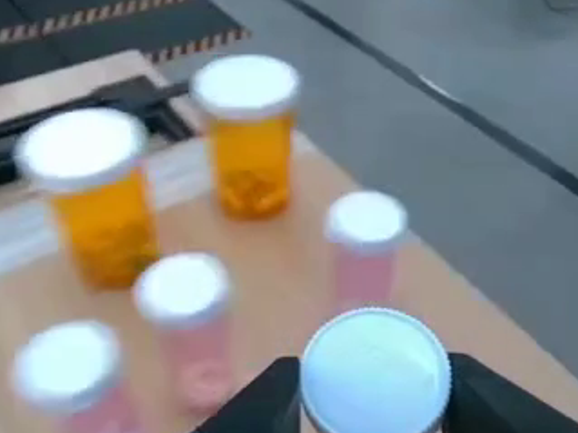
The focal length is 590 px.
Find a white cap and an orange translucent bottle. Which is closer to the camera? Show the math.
White cap: at (374, 361), depth ≈ 10.1 cm
Orange translucent bottle: at (245, 87), depth ≈ 25.2 cm
Compare the depths: 10.1 < 25.2
Closer: white cap
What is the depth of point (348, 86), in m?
2.27
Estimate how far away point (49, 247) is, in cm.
27.8
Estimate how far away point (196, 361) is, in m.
0.20
